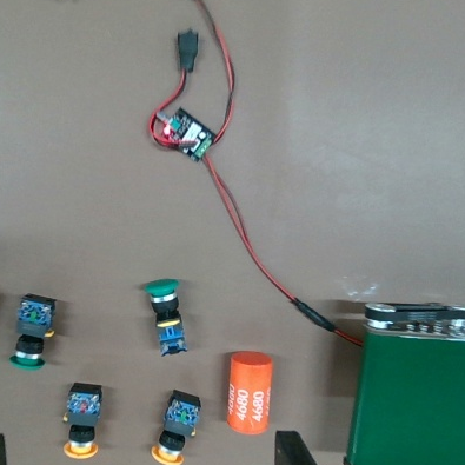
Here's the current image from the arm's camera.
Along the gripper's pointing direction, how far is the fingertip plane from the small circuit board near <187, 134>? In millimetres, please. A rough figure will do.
331 mm
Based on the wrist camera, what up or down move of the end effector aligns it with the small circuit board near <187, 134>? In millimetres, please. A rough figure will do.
Up 176 mm
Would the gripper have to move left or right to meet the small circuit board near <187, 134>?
Right
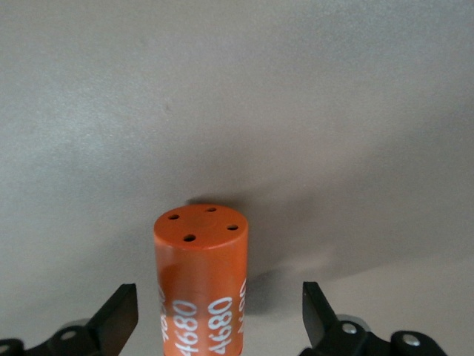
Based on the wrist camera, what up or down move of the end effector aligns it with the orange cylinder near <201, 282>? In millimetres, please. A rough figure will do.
Up 21 mm
